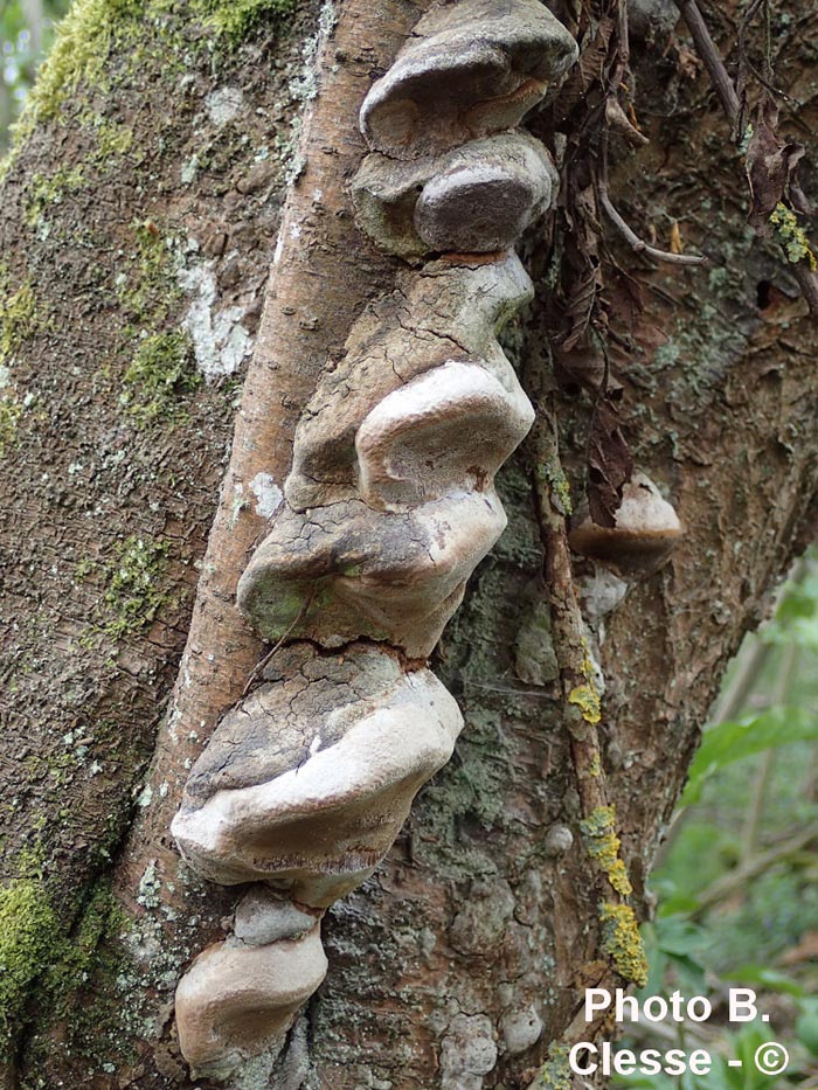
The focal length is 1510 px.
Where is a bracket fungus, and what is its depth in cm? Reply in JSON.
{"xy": [317, 778], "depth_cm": 30.9}
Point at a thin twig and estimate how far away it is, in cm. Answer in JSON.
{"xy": [640, 242], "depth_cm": 36.2}
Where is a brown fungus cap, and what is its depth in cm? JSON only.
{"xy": [631, 532], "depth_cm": 39.1}
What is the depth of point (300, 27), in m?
0.366
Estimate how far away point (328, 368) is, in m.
0.336
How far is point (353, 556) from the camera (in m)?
0.313
